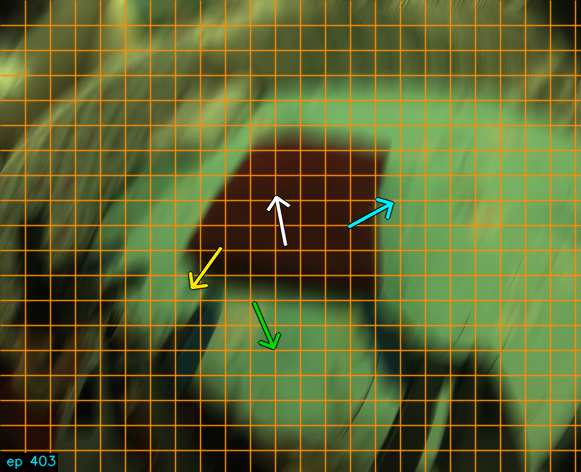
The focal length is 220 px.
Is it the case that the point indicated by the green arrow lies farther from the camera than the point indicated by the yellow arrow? no
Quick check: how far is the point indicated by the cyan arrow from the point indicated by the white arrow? approximately 154 mm
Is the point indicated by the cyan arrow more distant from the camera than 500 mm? no
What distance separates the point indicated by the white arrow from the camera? approximately 257 mm
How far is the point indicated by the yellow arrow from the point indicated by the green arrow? approximately 143 mm
